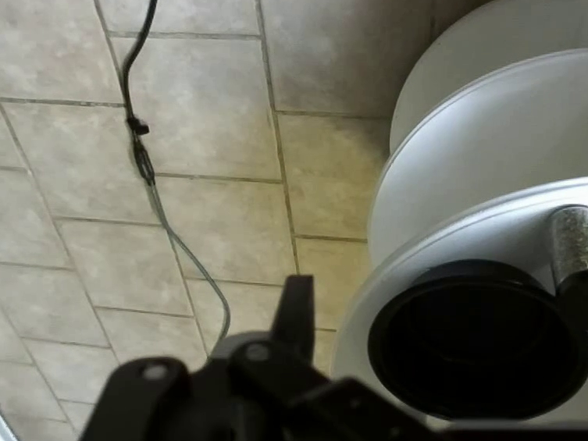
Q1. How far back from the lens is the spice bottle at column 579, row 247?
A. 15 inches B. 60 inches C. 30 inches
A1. A

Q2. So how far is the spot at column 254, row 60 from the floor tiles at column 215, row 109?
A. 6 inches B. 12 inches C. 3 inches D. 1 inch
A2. A

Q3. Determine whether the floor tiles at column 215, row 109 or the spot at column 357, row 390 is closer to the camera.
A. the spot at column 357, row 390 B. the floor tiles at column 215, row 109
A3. A

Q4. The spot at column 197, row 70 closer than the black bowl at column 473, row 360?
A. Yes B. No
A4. B

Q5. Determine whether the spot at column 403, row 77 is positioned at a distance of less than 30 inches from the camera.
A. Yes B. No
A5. B

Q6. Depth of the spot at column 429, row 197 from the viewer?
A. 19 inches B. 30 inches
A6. B

